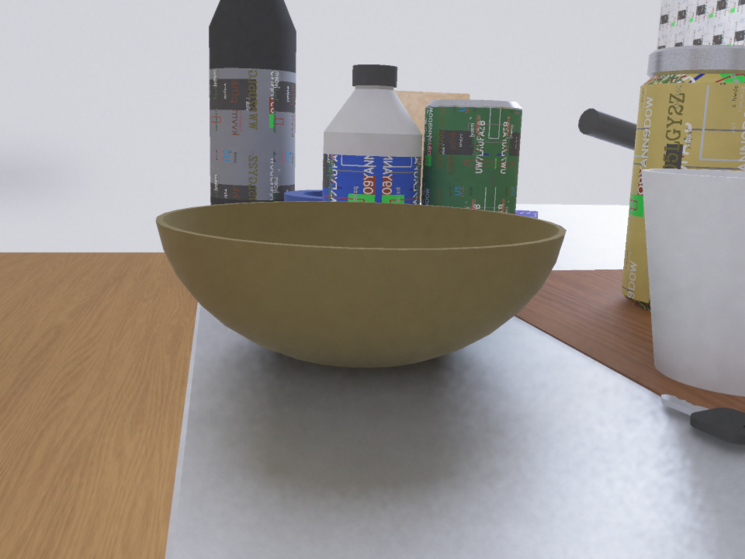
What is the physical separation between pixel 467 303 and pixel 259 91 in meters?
0.411

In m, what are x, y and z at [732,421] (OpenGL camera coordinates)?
(0.125, -0.050, -0.262)

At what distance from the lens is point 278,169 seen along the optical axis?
2.154 feet

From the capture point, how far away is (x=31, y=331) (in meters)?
2.842

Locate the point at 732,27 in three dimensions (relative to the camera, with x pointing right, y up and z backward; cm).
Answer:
(103.6, 72.5, -216.6)

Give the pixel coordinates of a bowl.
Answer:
(359, 284)

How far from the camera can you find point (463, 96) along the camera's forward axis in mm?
2888

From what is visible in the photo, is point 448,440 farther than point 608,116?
No

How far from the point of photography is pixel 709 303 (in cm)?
29.5

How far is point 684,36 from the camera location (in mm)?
2391

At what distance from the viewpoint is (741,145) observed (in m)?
0.408

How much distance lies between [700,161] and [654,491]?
0.252 m

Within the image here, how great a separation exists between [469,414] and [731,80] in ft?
0.841

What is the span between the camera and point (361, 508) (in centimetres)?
20.2

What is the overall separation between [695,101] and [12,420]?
78.61 inches

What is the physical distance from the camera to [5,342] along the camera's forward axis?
269.1 cm

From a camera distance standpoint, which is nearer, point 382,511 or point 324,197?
point 382,511
